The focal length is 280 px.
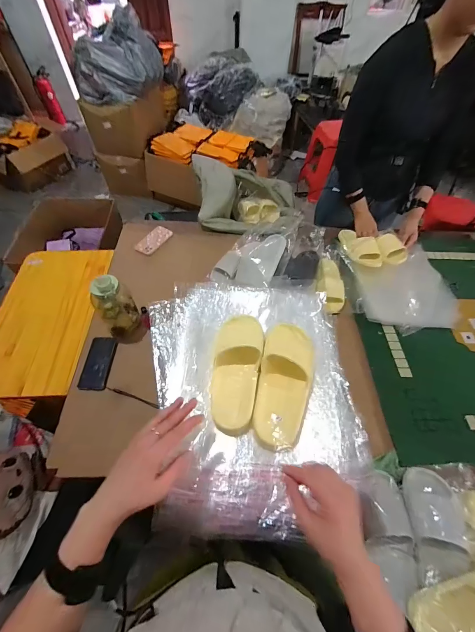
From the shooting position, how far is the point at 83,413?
2.502ft

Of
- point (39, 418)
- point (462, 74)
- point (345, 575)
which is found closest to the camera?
point (345, 575)

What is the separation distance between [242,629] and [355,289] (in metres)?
0.95

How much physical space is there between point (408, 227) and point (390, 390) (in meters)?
0.69

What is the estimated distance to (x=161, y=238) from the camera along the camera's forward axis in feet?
3.84

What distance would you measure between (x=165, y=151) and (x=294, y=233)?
73.20 inches

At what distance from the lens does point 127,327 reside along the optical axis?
90.2 centimetres

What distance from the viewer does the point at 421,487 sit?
63.2 cm

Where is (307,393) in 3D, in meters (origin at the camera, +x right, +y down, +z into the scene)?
(0.134, 0.149, 0.529)

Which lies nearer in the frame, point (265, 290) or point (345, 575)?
point (345, 575)

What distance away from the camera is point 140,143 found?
219.2 centimetres

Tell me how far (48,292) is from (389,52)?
1.36 meters

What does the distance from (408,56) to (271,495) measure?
125.5 centimetres

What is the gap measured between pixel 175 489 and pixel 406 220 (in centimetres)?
126.5

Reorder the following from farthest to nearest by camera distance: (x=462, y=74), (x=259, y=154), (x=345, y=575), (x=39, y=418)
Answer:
(x=259, y=154) > (x=39, y=418) > (x=462, y=74) > (x=345, y=575)

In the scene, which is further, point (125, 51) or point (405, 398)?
point (125, 51)

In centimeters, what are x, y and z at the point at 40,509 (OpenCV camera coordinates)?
(-57.7, 56.9, 81.1)

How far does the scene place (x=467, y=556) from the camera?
57.2 centimetres

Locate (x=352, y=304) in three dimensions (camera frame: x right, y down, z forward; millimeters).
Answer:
(411, -40, 986)

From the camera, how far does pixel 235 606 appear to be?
1.015 feet

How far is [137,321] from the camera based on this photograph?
36.46 inches

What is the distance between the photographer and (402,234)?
1.14m
